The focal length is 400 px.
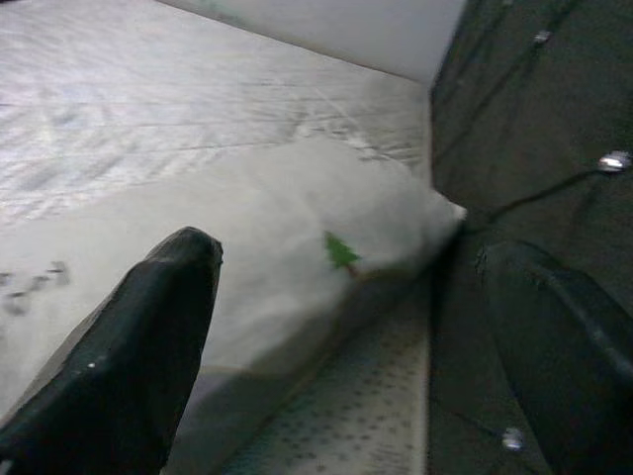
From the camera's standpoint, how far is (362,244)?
452mm

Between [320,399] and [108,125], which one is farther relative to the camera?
[108,125]

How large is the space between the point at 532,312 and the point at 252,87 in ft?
3.464

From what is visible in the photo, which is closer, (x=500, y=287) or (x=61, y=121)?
(x=500, y=287)

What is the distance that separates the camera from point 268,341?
0.354 meters

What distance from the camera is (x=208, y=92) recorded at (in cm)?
96.6

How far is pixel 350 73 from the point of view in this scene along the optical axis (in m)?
1.254

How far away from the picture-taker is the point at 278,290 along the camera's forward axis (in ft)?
1.241

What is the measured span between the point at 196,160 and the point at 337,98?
501mm

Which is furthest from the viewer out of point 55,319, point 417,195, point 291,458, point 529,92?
point 417,195

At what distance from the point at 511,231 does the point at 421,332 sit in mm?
210

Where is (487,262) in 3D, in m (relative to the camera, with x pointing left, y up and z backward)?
(-0.042, -0.007, -0.100)

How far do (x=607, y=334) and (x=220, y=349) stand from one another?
0.310 m

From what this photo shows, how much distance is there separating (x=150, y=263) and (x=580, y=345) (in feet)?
0.250

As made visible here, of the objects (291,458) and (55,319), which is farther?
(291,458)

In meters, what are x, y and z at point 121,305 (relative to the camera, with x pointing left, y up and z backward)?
(0.032, -0.012, -0.065)

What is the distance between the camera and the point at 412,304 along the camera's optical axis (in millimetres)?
593

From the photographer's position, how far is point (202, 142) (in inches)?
31.63

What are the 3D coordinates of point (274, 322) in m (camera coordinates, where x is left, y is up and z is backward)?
(0.039, -0.080, -0.363)

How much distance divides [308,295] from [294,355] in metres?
0.057

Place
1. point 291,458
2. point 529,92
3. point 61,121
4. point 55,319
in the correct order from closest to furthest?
point 55,319 → point 291,458 → point 529,92 → point 61,121

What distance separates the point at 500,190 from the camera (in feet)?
1.568

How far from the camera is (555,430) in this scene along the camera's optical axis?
73mm
